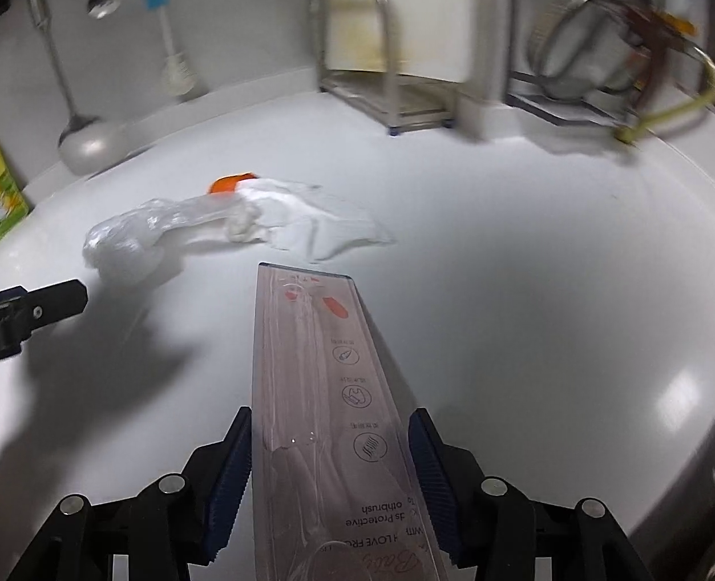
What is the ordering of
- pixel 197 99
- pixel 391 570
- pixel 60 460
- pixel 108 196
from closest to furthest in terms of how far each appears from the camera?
1. pixel 391 570
2. pixel 60 460
3. pixel 108 196
4. pixel 197 99

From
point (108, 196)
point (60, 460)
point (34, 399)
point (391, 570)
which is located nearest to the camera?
point (391, 570)

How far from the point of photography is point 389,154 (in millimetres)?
305

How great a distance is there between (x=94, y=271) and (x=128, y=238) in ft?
0.280

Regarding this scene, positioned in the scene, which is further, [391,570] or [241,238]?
[241,238]

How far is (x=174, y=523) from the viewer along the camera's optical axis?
5.6 centimetres

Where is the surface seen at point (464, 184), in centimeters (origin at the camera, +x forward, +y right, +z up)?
(26.9, 8.7, 8.8)

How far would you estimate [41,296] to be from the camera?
11.2 cm

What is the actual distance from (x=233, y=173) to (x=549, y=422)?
31.4 centimetres

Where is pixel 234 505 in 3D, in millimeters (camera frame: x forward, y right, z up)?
(74, -32, -55)

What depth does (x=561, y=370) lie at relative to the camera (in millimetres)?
155

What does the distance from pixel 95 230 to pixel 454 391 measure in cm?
25.3

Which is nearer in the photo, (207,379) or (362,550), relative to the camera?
(362,550)

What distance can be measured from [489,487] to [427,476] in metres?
0.022

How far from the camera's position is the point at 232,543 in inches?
4.21

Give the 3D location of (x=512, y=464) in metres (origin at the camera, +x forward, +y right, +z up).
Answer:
(0.127, 0.069, -0.072)

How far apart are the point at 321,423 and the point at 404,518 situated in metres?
0.043

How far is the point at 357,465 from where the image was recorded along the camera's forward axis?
0.335ft

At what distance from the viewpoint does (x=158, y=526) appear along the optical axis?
2.01 inches

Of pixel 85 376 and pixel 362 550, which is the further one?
pixel 85 376

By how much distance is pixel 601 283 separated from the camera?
195 millimetres

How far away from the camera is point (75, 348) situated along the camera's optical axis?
0.176 metres

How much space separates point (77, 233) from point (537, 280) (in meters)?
0.407
